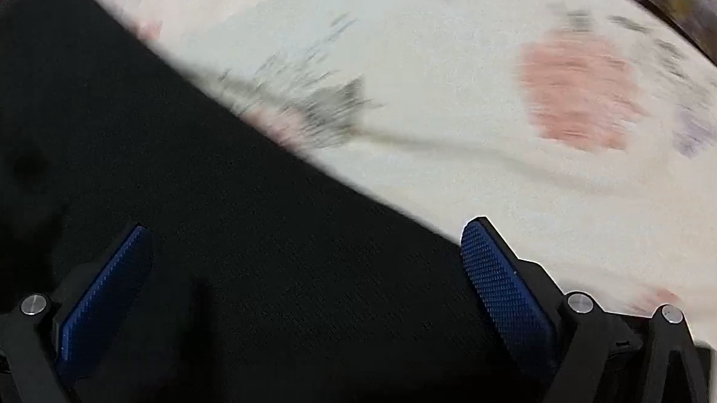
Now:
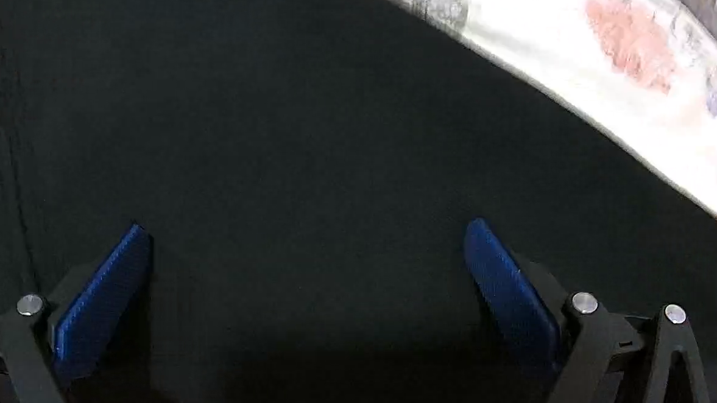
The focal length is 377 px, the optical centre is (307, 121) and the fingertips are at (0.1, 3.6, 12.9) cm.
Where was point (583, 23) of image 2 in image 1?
[517, 84]
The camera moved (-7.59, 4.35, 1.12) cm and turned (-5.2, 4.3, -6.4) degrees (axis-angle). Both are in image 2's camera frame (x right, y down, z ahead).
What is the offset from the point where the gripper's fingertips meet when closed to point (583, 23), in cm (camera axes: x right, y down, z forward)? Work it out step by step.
Match in image 1: (517, 84)
Lens distortion: too large to triangulate
Depth ≈ 20.5 cm
Right of the camera ≈ 19.3 cm
Down from the camera ≈ -6.9 cm
Offset = (right, down, depth) - fingertips = (19.3, -6.9, 20.5) - (0.1, 3.6, 12.9) = (19.2, -10.5, 7.6) cm
If I closed now, would that point be between the fingertips? no
